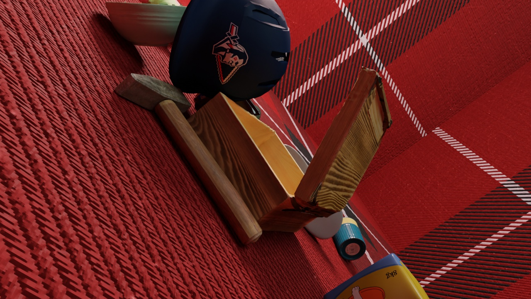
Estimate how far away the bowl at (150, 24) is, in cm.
72.1
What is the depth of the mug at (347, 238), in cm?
112.8
